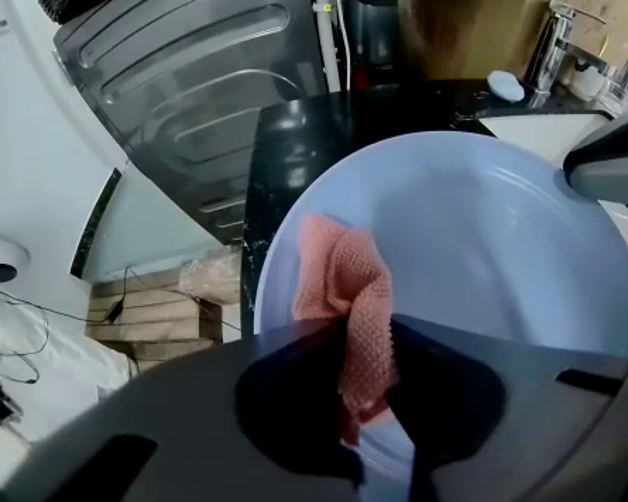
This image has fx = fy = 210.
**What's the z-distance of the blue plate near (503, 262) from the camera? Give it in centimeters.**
approx. 12.8 cm

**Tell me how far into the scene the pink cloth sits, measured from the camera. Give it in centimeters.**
approx. 9.7 cm

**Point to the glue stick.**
not in view

